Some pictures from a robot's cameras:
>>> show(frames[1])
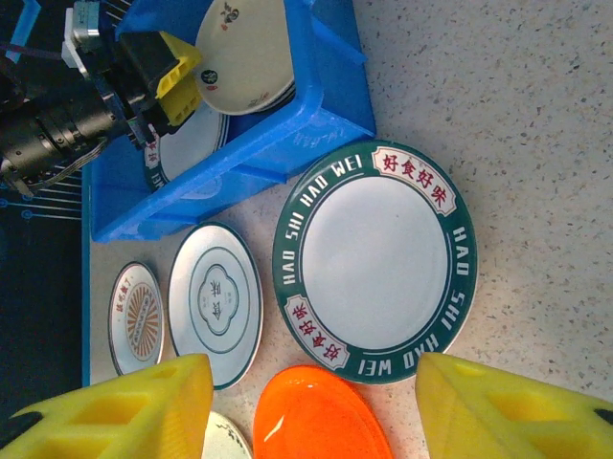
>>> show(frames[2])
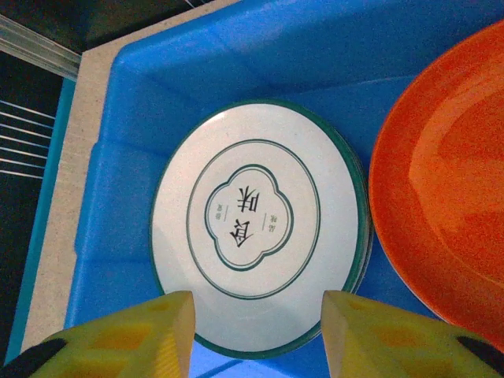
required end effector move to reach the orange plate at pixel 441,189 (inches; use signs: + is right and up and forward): (3.9, 0.0, 3.2)
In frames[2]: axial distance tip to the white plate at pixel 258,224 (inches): 4.6
